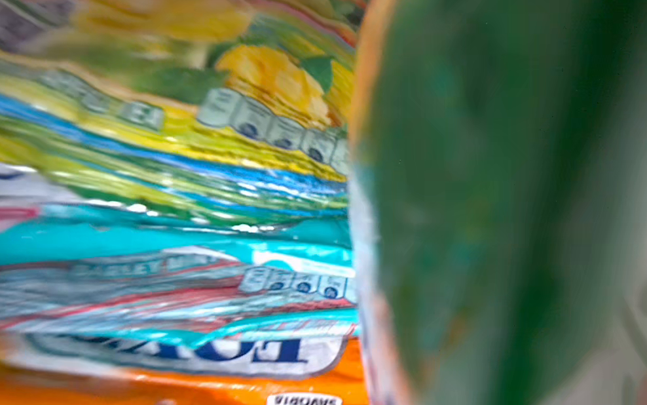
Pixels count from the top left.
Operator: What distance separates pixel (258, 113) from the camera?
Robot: 13.5cm
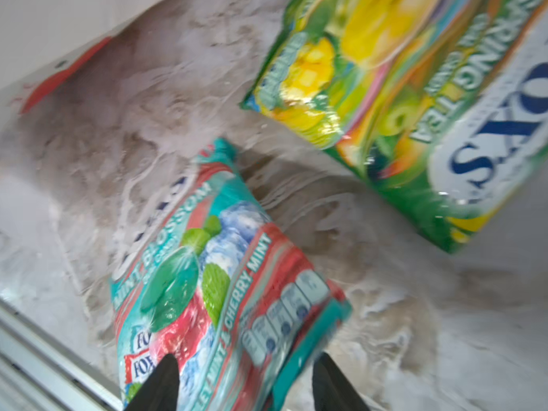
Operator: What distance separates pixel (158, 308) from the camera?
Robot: 12.5cm
